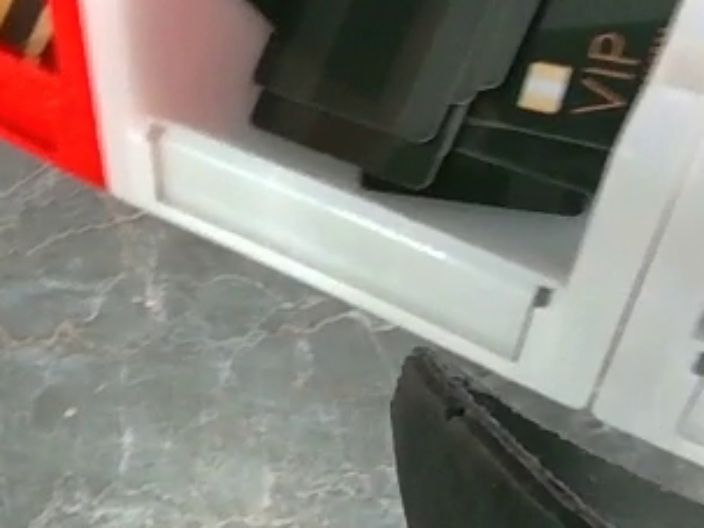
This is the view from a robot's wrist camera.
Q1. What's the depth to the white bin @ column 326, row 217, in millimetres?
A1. Looks like 213 millimetres.

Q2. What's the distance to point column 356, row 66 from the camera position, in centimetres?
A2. Its depth is about 25.3 centimetres.

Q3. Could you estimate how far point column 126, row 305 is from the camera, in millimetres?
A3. Estimated at 271 millimetres.

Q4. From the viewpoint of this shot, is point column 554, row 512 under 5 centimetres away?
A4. nope

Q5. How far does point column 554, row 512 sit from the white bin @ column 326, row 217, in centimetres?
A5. approx 12.9 centimetres

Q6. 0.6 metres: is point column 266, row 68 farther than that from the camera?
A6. nope

